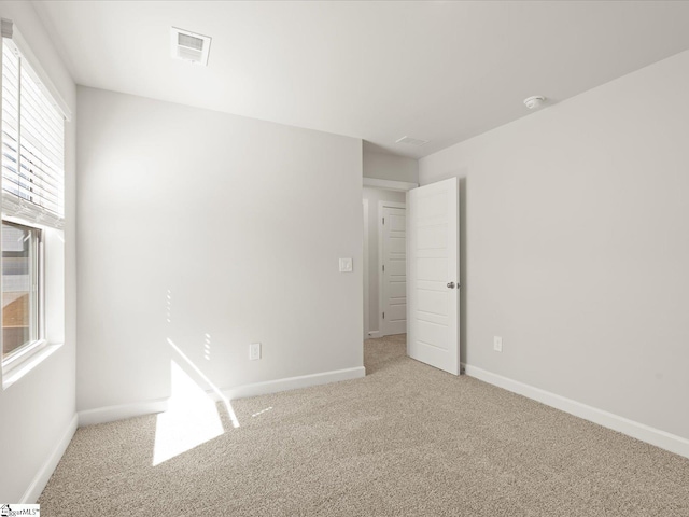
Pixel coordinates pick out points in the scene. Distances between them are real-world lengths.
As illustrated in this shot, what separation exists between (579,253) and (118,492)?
3281 mm

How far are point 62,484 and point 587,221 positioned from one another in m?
3.66

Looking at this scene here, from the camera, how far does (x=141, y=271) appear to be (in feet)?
8.95

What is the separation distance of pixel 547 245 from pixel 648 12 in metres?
1.61

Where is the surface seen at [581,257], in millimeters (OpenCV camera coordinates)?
(1782, -4, 2711)

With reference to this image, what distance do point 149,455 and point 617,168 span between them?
3568 millimetres

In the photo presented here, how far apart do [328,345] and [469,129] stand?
8.12 feet

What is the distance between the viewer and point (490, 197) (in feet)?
11.4

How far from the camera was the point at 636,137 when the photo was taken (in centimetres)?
240

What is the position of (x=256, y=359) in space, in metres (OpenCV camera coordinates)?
(-0.76, 0.88, 3.15)

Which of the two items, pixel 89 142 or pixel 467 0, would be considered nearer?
pixel 467 0

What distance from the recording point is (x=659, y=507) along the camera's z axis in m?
1.71

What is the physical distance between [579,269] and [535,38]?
1.65 meters

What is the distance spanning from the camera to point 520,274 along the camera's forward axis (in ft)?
10.5

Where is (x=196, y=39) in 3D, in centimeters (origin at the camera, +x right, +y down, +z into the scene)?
(-84, -125, 206)

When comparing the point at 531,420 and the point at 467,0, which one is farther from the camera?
the point at 531,420

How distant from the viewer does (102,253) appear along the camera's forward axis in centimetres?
262

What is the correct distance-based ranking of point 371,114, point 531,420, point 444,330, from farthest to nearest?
1. point 444,330
2. point 371,114
3. point 531,420

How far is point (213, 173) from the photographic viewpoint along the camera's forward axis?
2.99 meters

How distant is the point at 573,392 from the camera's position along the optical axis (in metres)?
2.77

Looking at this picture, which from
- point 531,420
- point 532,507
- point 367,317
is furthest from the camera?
point 367,317

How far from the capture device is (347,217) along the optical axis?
11.9 feet

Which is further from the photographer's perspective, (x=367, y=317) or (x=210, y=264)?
(x=367, y=317)
